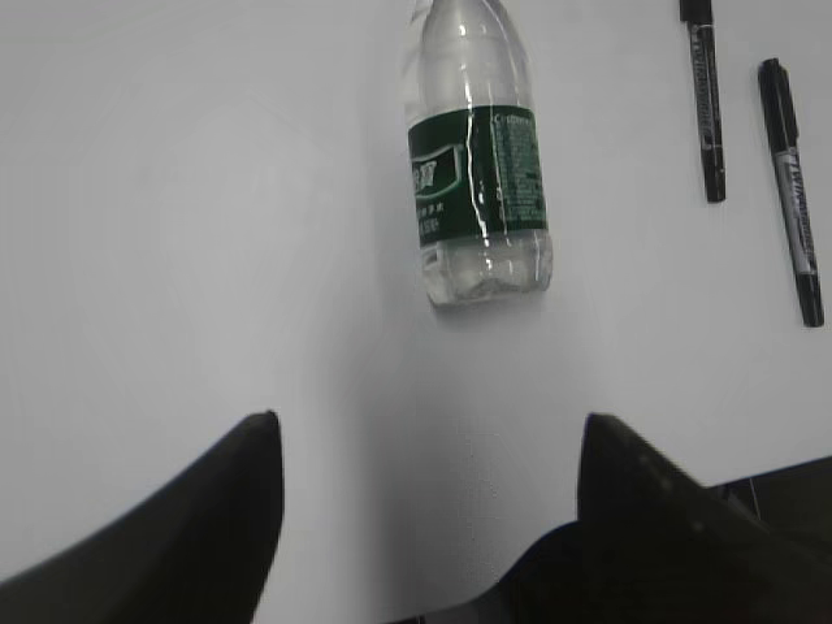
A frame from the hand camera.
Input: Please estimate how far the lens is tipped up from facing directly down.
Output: 5 degrees
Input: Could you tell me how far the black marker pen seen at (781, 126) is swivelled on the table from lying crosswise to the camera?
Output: 82 degrees
